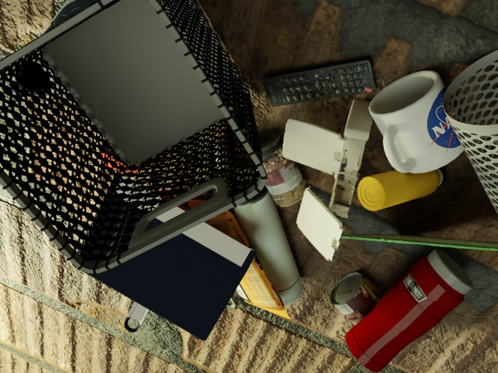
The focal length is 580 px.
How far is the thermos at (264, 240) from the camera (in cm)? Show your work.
Edges: (250, 199), (299, 298)
Real size across the line of sight ≈ 18.1 cm
Size in pixels = √((299 - 250)² + (298 - 199)²) = 110 px
Distance = focal length × real size / size in pixels = 580 × 18.1 / 110 = 95.4 cm
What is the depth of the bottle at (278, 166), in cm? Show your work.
Edges: (259, 132), (295, 204)
Real size across the line of sight ≈ 11.8 cm
Size in pixels = √((295 - 259)² + (204 - 132)²) = 80 px
Distance = focal length × real size / size in pixels = 580 × 11.8 / 80 = 85.5 cm
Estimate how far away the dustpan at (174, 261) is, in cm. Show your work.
Edges: (224, 181), (143, 309)
Real size across the line of sight ≈ 23.9 cm
Size in pixels = √((224 - 143)² + (309 - 181)²) = 151 px
Distance = focal length × real size / size in pixels = 580 × 23.9 / 151 = 91.8 cm
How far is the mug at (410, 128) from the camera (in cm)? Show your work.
Edges: (400, 77), (435, 170)
Real size across the line of sight ≈ 12.0 cm
Size in pixels = √((435 - 400)² + (170 - 77)²) = 99 px
Distance = focal length × real size / size in pixels = 580 × 12.0 / 99 = 70.3 cm
